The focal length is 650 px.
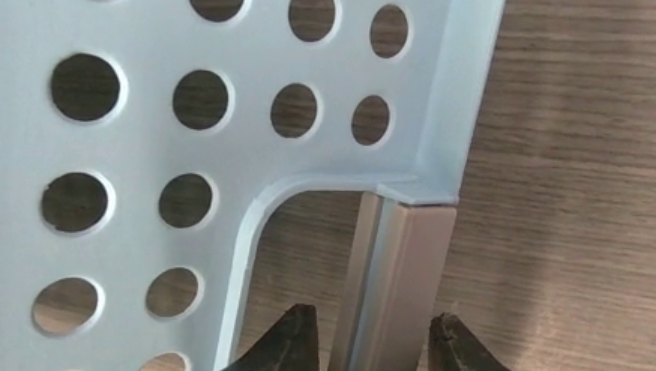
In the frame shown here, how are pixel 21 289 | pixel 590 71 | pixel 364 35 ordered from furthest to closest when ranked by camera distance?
pixel 590 71, pixel 364 35, pixel 21 289

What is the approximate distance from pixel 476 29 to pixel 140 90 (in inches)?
2.81

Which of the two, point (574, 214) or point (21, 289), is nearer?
point (21, 289)

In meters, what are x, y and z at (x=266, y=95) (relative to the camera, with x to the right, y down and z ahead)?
(-0.012, -0.018, 0.133)

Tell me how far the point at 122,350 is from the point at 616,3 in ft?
0.536

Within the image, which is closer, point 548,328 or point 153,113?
point 153,113

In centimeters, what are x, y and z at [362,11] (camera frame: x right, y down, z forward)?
(0.8, -3.6, 13.8)

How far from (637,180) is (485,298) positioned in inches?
2.47

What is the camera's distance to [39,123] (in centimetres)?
11.5

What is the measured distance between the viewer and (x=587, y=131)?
0.644ft

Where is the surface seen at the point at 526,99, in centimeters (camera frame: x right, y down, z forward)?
(6.3, -2.7, 20.5)

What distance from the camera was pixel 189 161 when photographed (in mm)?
128

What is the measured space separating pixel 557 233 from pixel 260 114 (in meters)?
0.116

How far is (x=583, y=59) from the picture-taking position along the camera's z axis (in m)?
0.195

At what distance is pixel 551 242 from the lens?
205mm

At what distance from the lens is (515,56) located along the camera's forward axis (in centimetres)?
20.5

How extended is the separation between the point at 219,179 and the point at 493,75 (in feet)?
0.370

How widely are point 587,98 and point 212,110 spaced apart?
14.3 cm

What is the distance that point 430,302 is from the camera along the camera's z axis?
128 millimetres

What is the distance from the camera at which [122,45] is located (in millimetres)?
118

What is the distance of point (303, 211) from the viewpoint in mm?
249

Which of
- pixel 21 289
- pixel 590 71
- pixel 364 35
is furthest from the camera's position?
pixel 590 71
